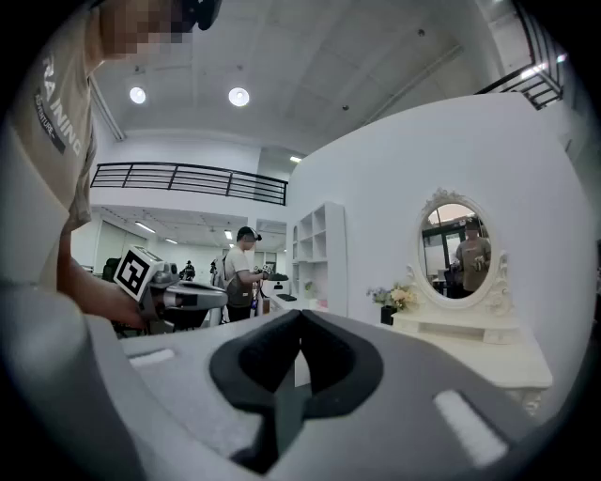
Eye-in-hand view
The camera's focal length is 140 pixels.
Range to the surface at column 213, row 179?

10 feet.

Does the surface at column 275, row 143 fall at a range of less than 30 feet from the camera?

Yes.

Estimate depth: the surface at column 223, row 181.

10 feet.

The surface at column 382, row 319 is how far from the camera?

3 feet.

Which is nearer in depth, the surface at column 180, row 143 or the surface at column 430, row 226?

The surface at column 430, row 226.

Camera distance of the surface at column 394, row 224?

4 feet.

